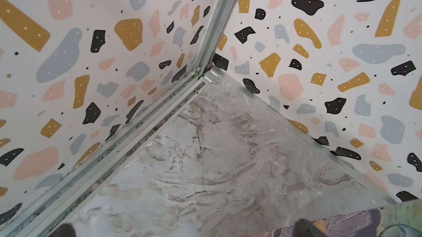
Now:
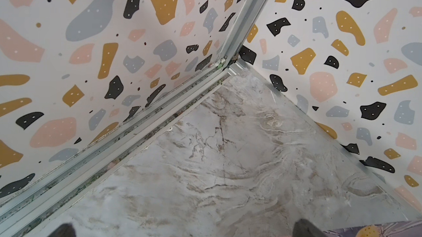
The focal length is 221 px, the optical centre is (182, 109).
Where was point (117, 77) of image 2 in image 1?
[92, 103]
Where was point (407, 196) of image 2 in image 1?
[374, 179]
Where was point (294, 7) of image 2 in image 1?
[256, 17]
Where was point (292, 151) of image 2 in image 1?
[266, 151]
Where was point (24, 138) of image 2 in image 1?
[7, 174]
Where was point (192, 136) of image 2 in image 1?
[171, 149]
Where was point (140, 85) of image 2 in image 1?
[117, 106]
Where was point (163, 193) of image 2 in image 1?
[146, 207]
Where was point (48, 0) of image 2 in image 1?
[16, 53]
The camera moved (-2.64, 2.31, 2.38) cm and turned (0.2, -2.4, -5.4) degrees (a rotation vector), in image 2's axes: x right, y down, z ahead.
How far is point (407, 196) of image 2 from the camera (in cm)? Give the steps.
Same point in image 1: (374, 179)
Lens distortion: small, but non-square pixels can throw off triangulation
Depth by eye ≈ 44.3 cm
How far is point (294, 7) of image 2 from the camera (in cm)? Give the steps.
Same point in image 1: (256, 17)
Lens distortion: small, but non-square pixels can throw off triangulation
Depth by eye ≈ 42.3 cm
